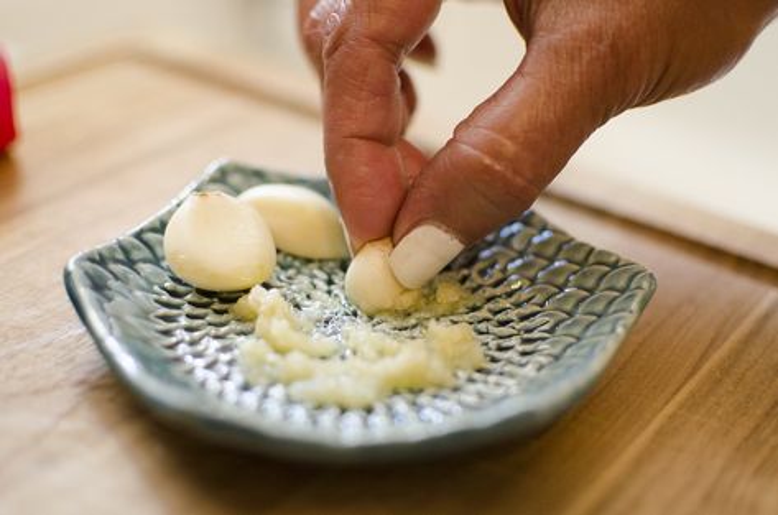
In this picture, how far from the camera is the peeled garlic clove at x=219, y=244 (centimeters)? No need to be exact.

Close to 30 centimeters.

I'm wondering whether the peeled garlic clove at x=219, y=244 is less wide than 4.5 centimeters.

Yes.

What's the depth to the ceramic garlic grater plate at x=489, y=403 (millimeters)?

The depth is 268 millimeters.

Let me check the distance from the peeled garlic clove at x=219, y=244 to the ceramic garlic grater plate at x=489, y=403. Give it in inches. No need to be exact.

I get 3 inches.

